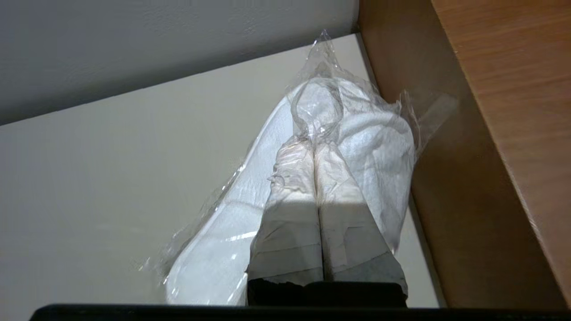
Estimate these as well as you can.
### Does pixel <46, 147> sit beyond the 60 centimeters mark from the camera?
no

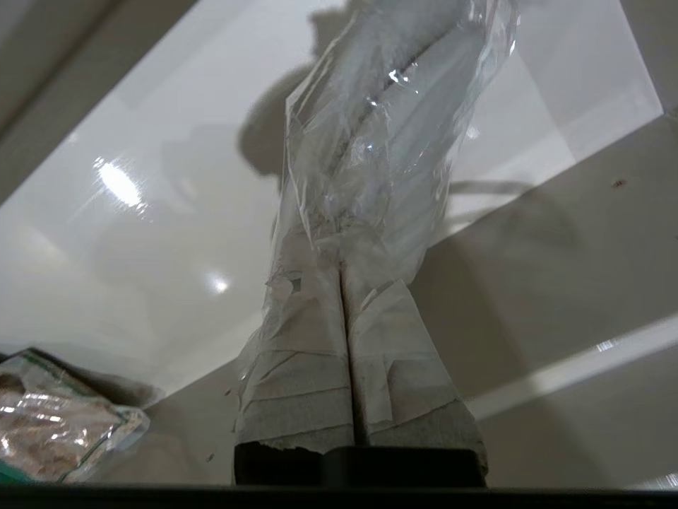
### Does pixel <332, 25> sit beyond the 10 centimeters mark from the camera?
yes

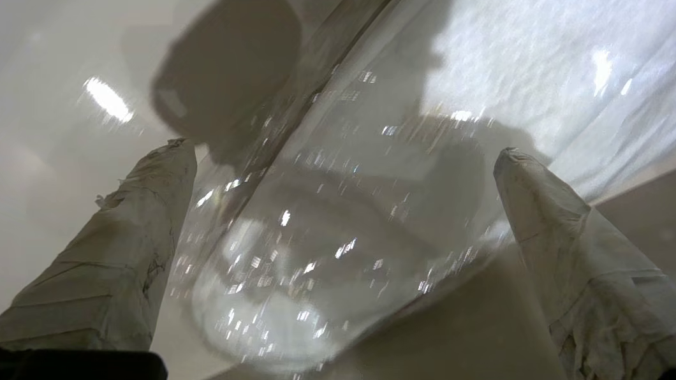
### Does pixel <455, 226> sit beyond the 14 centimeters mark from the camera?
yes

